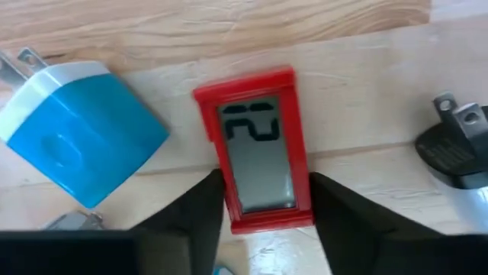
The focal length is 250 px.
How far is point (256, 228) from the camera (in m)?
0.101
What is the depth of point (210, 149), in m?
0.105
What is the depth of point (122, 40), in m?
0.090
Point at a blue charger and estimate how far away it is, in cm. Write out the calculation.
Pixel: (78, 126)
Edges: (25, 159), (108, 70)
Apparent span = √((108 - 25)² + (159 - 70)²) = 122 px
Real span ≈ 3.8 cm
Distance from the camera = focal length · real span / apparent span = 250 · 3.8 / 122 = 7.8 cm
